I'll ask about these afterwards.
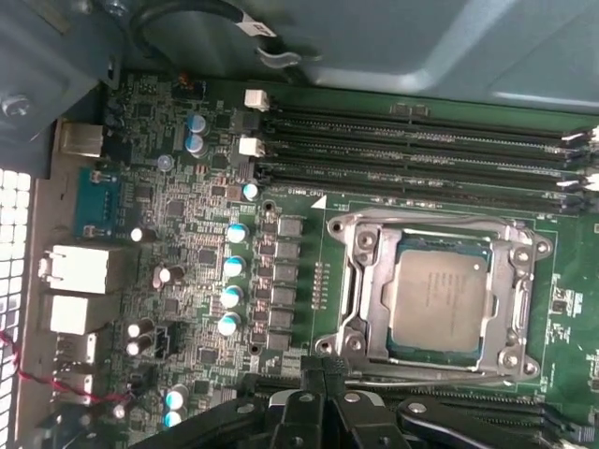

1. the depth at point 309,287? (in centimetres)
17.3 centimeters
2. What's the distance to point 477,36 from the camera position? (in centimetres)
12.2 centimeters
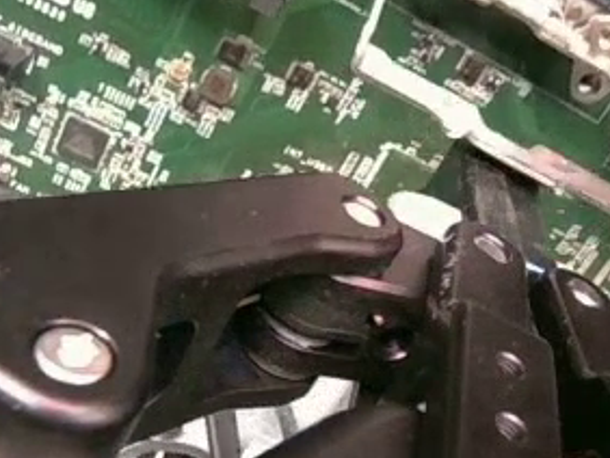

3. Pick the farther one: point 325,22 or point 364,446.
point 325,22
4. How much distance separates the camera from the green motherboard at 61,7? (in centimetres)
20.9 centimeters
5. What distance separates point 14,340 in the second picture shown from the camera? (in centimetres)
7.1 centimeters
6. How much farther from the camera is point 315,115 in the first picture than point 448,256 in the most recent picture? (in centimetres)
5.1 centimeters
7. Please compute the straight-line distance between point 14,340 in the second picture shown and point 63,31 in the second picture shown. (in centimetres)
15.5 centimeters
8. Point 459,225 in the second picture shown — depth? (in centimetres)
12.6 centimeters
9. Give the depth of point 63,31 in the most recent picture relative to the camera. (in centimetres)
21.2 centimeters
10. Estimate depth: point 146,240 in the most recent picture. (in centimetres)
9.0 centimeters
